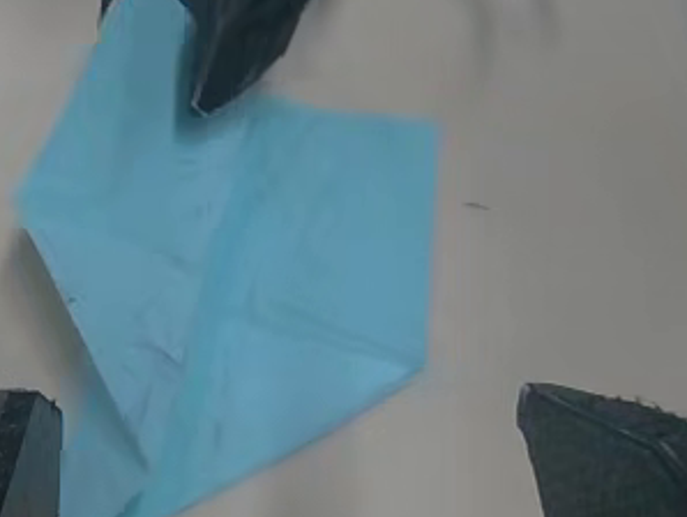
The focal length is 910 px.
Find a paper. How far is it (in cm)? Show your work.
Pixel: (236, 257)
Opposite edges: (54, 276), (433, 237)
Size in the image = √((433 - 54)² + (276 - 237)²) = 381 px
Actual size ≈ 9.0 cm
Distance from the camera = focal length · actual size / size in the image = 910 · 9.0 / 381 = 21.5 cm
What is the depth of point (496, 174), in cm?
22.8
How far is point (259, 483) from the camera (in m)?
0.184
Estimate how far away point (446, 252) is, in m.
0.214
